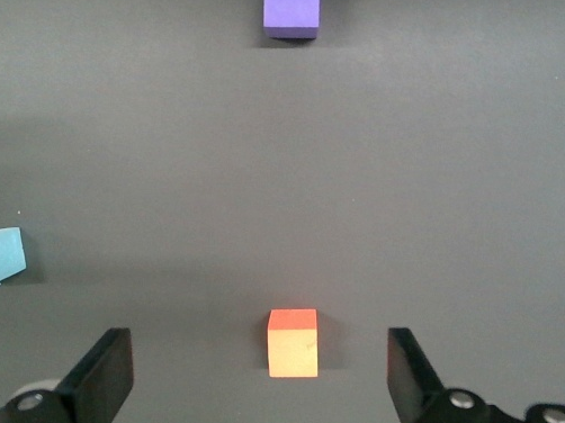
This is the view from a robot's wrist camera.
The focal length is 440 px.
**Question:** How far off is the purple block @ (290, 3) from whoever took this picture? Give it in cm. If something is missing from the image, reply "None".
**Answer:** 47.2 centimetres

**Question:** The orange block @ (294, 341): more than 30 centimetres from the lens or not? Reply YES or NO. If something is missing from the image, reply "None".
**Answer:** YES

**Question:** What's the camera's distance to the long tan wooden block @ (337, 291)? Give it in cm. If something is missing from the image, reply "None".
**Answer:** None

**Question:** Quick one: depth of pixel (541, 105)? Give it in cm.
**Answer:** 52.9 centimetres

